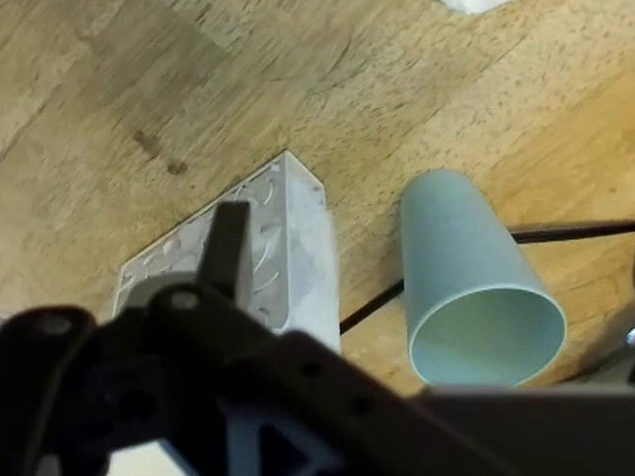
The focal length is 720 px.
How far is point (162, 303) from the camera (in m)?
0.114
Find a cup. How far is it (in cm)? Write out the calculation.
Pixel: (469, 276)
Opposite edges: (404, 279), (538, 275)
Span in pixels = sqrt((538 - 404)**2 + (279 - 275)**2) = 134 px
Real span ~ 7.5 cm
Distance from the camera = focal length * real span / span in pixels = 720 * 7.5 / 134 = 40.3 cm
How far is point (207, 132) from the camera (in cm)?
46.2
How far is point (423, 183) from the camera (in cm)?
48.2
